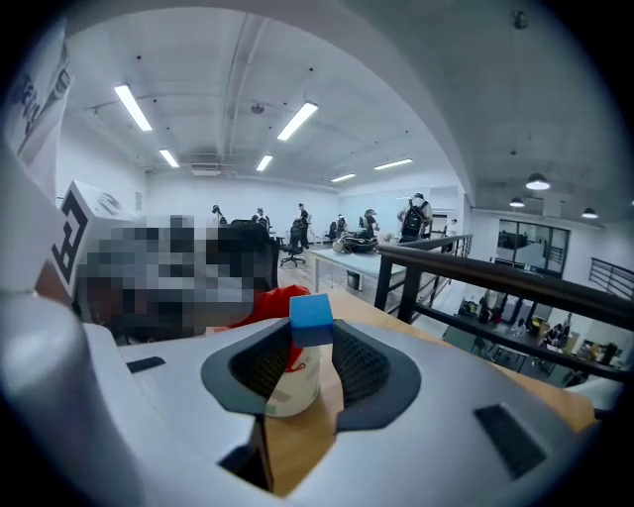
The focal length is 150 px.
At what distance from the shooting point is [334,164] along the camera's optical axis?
5634 mm

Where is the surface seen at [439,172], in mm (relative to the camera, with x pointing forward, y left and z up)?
(3379, -3712, 2229)

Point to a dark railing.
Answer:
(476,273)

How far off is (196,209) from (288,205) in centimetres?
330.1

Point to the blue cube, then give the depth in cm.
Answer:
(311,318), 9.9 cm

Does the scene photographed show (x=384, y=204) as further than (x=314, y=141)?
Yes

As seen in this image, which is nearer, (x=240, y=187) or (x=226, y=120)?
(x=226, y=120)

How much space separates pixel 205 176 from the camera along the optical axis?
13.615ft

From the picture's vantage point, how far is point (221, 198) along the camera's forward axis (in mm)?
4493

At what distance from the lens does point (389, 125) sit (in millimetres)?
2906

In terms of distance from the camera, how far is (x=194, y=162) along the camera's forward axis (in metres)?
3.604

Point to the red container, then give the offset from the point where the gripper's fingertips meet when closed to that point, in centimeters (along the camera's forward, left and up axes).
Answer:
(264, 303), offset (21.3, 10.5, -7.4)

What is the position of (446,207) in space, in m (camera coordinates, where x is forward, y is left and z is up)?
(3.514, -3.938, 1.206)

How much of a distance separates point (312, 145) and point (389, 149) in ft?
8.154

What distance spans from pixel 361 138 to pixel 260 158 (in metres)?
3.443

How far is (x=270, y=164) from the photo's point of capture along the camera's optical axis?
5136mm

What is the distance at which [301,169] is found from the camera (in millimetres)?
5711

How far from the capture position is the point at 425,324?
4.521ft

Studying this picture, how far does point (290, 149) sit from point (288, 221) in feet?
8.497

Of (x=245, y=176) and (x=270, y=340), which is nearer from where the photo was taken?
(x=270, y=340)
